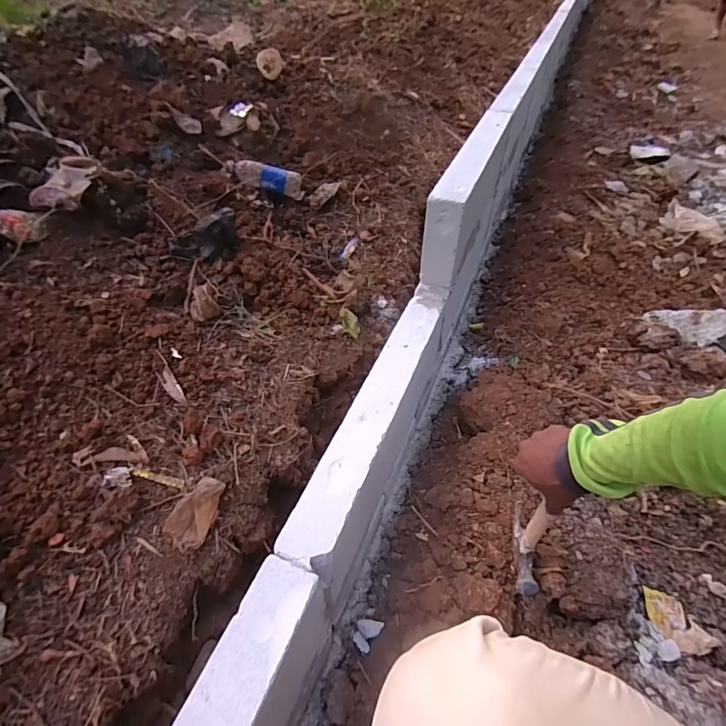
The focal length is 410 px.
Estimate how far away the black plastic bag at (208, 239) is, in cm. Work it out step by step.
Endpoints: (169, 242), (239, 242)
Physical size ≈ 15.8 cm
Apparent size = 239 − 169 = 70 px
Distance from the camera = focal length × physical size / apparent size = 410 × 15.8 / 70 = 92.5 cm
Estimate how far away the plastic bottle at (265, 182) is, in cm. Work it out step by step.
Endpoints: (226, 165), (301, 186)
Physical size ≈ 21.8 cm
Apparent size = √((301 − 226)² + (186 − 165)²) = 78 px
Distance from the camera = focal length × physical size / apparent size = 410 × 21.8 / 78 = 114.6 cm
